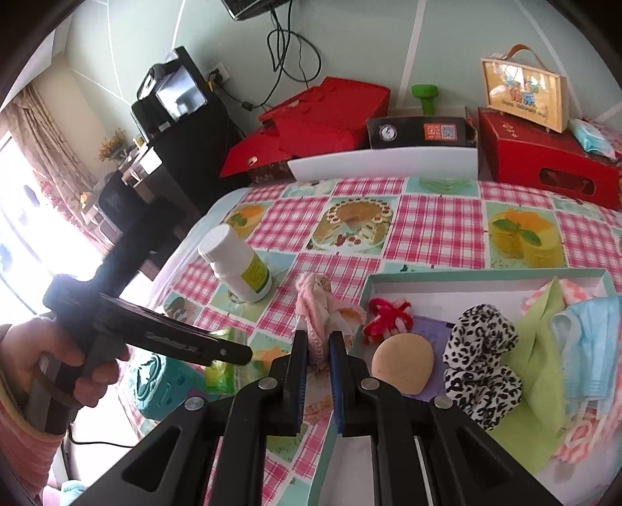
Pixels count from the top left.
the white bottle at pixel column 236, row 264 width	56 mm
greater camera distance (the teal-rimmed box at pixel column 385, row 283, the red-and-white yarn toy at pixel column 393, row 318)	the teal-rimmed box
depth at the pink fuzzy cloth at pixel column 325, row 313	118 mm
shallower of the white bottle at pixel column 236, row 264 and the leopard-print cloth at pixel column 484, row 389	the leopard-print cloth
